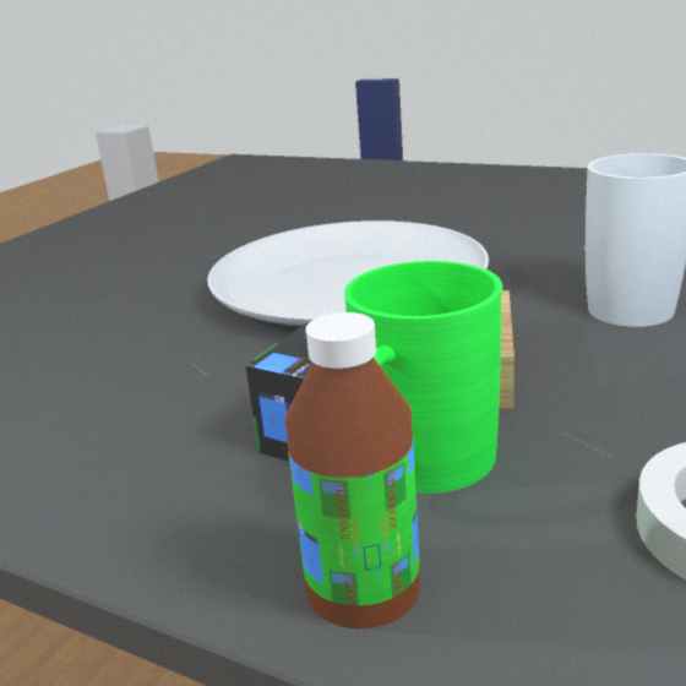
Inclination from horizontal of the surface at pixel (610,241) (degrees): 88
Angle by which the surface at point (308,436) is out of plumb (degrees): 28
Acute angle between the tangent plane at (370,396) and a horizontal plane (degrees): 61
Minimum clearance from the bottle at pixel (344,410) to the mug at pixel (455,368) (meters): 0.015
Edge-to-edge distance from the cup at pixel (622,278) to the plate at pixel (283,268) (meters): 0.091
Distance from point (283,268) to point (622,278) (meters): 0.357
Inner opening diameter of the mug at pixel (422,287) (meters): 0.085
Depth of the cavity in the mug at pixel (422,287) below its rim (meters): 0.110
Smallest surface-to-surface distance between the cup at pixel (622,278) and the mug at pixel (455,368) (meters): 0.195
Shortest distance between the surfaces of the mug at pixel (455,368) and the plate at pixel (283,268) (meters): 0.132
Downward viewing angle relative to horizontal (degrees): 25
